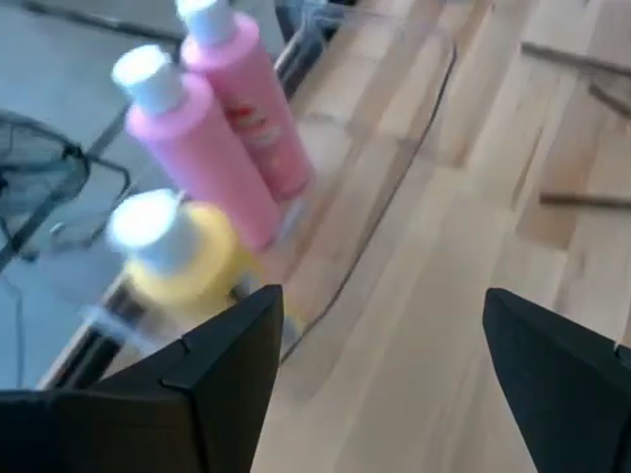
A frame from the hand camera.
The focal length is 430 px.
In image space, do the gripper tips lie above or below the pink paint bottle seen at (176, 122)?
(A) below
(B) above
A
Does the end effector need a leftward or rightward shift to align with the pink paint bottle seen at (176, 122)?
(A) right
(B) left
B
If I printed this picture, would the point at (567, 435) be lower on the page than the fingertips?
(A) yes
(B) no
A
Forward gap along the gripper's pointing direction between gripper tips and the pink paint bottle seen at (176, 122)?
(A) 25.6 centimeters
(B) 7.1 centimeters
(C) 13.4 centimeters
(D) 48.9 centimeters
C
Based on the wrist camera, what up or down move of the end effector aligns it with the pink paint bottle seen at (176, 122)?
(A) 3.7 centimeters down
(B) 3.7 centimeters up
B
